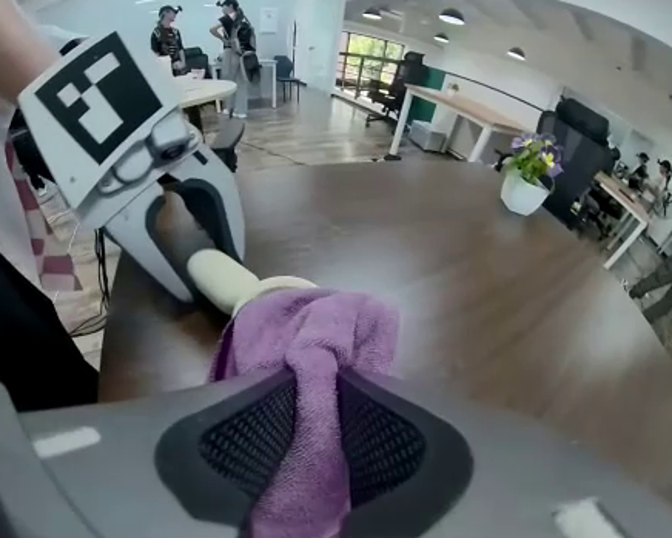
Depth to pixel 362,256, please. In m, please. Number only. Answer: 0.256
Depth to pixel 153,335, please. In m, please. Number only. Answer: 0.159
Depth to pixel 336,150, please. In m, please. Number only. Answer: 2.322
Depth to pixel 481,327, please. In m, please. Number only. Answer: 0.216
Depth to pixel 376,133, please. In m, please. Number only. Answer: 2.894
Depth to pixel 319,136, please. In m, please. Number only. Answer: 2.567
